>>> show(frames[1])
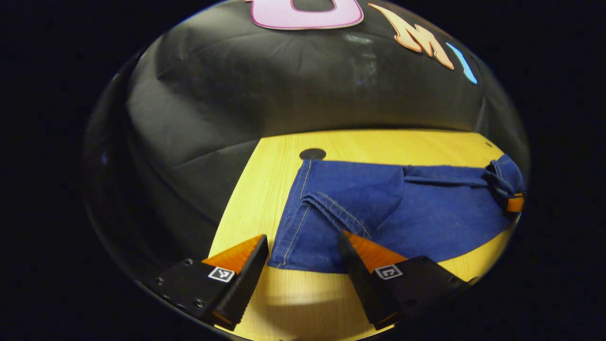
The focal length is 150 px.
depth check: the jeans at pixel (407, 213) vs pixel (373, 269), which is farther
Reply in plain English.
Checking the jeans at pixel (407, 213) against pixel (373, 269), the farther from the camera turns out to be the jeans at pixel (407, 213).

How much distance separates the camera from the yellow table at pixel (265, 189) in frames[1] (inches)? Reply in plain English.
From the lens, the yellow table at pixel (265, 189) in frames[1] is about 10.0 in away.

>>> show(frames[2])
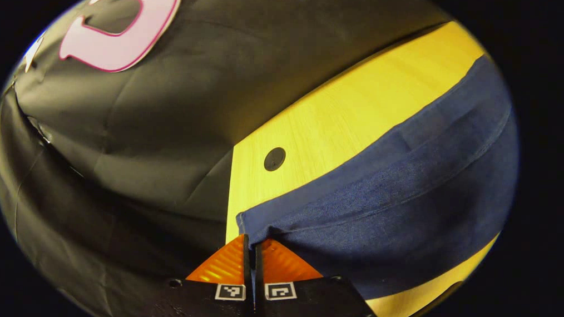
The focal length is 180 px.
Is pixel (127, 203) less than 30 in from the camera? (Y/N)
Y

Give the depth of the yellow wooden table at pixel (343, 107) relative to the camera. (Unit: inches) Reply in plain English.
From the viewpoint of this photo, the yellow wooden table at pixel (343, 107) is 12.3 in away.

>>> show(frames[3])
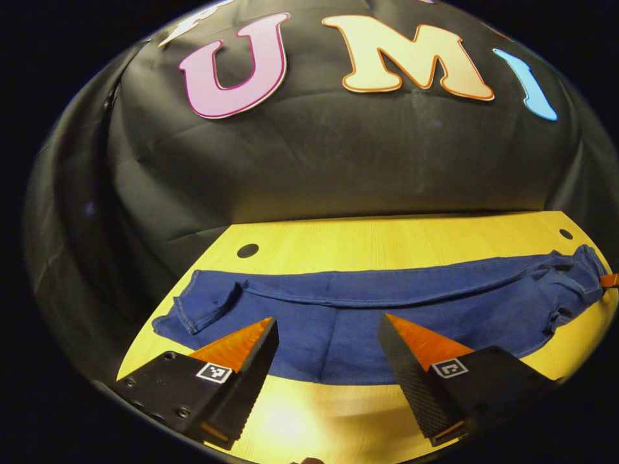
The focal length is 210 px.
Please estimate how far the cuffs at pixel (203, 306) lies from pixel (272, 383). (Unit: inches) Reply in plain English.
A straight line from the cuffs at pixel (203, 306) to pixel (272, 383) would be 7.5 in long.

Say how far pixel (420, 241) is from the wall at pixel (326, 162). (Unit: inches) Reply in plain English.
Measured point to point, pixel (420, 241) and the wall at pixel (326, 162) are 10.4 in apart.

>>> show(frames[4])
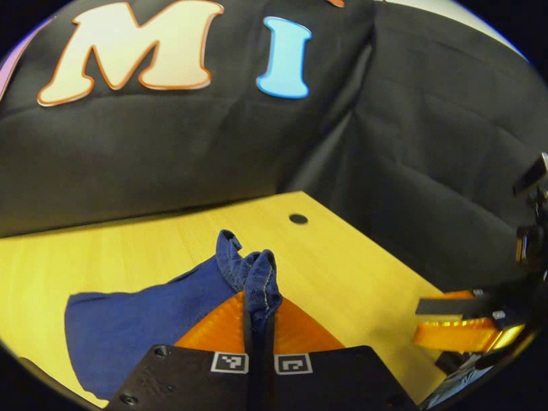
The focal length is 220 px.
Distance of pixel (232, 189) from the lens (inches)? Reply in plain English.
The distance between the lens and pixel (232, 189) is 21.3 in.

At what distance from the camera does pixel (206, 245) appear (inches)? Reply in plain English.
The estimated depth of pixel (206, 245) from the camera is 16.4 in.

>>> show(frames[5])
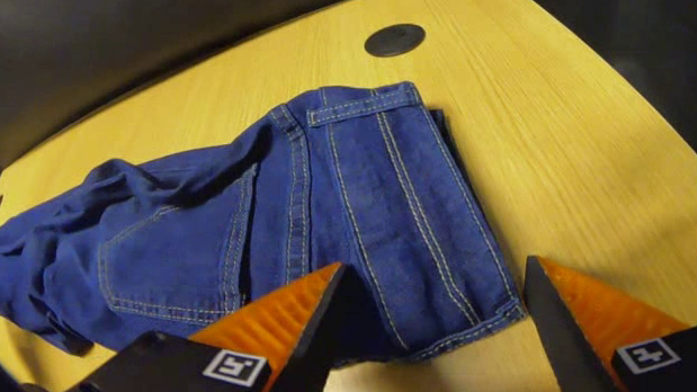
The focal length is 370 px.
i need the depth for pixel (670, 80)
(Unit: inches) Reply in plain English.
The distance between the lens and pixel (670, 80) is 13.0 in.

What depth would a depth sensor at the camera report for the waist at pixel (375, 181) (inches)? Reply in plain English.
The waist at pixel (375, 181) sits 6.8 in from the camera.

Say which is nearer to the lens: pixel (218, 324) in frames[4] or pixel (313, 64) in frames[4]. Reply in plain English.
Of pixel (218, 324) in frames[4] and pixel (313, 64) in frames[4], the camera is closer to pixel (218, 324) in frames[4].

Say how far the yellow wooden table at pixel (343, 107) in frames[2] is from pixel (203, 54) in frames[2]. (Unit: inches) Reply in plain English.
From the yellow wooden table at pixel (343, 107) in frames[2] to pixel (203, 54) in frames[2] it is 11.1 in.

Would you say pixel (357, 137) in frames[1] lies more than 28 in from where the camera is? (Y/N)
N

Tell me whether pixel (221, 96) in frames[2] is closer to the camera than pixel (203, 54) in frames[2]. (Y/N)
N

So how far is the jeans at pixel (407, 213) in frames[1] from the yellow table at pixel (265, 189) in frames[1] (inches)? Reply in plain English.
Measured in 3D, the distance from the jeans at pixel (407, 213) in frames[1] to the yellow table at pixel (265, 189) in frames[1] is 8.8 in.

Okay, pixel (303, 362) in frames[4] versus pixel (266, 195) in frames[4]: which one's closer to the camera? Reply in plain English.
In the depth comparison of pixel (303, 362) in frames[4] and pixel (266, 195) in frames[4], the closer one is pixel (303, 362) in frames[4].

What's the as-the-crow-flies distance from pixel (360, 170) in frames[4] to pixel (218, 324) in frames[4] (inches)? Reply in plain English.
The distance separating pixel (360, 170) in frames[4] and pixel (218, 324) in frames[4] is roughly 27.4 in.

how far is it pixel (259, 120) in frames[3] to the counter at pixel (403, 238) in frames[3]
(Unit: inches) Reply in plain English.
A string stretched from pixel (259, 120) in frames[3] to the counter at pixel (403, 238) in frames[3] would measure 16.2 in.

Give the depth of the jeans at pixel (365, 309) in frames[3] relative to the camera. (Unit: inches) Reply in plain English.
The jeans at pixel (365, 309) in frames[3] lies at roughly 9.7 in from the camera.

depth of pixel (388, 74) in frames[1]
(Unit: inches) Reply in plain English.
The z-distance from the camera to pixel (388, 74) in frames[1] is 10.2 in.

